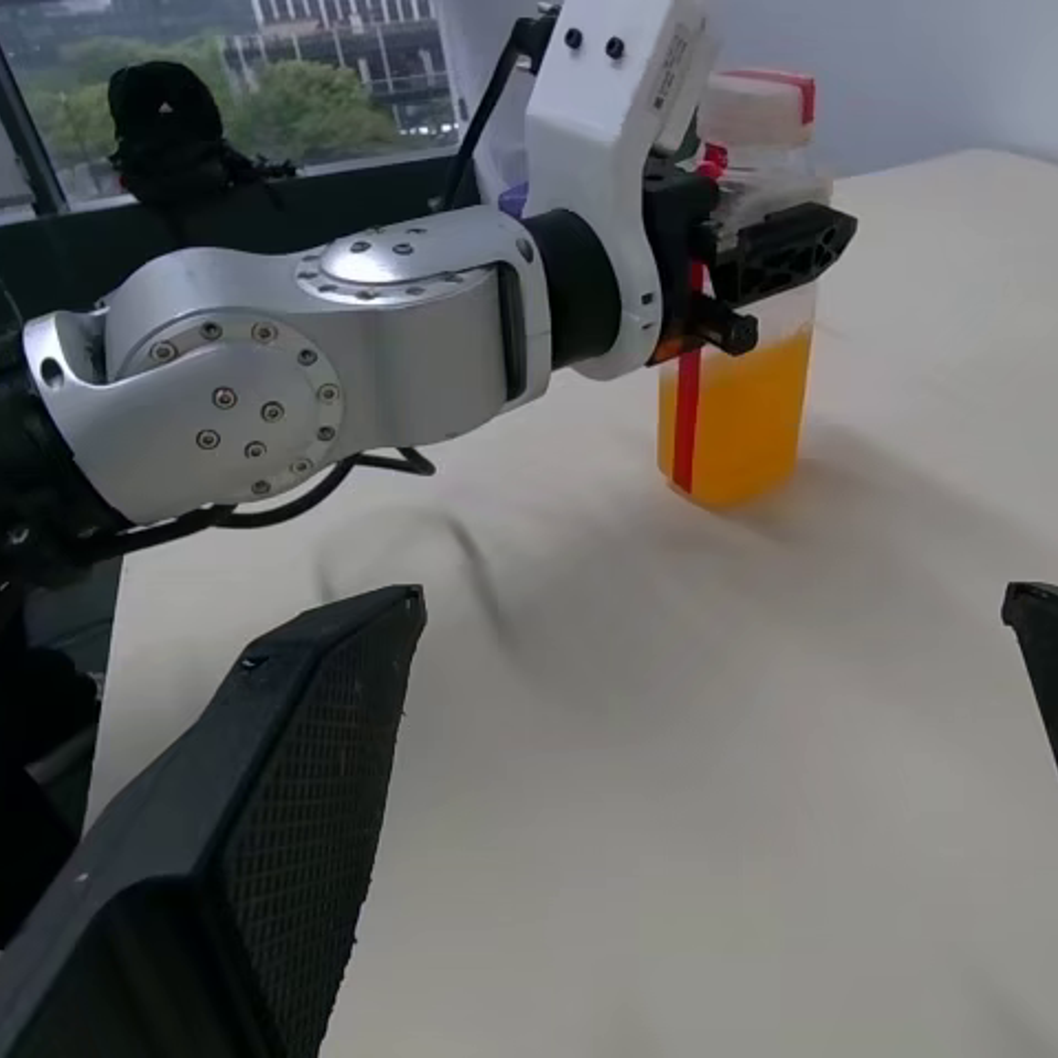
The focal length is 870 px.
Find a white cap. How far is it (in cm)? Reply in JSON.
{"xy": [754, 109], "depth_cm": 28.9}
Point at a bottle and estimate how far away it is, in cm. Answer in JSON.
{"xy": [730, 408], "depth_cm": 34.7}
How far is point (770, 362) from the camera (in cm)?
34.2
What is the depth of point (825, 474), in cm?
38.0
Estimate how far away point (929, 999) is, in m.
0.19
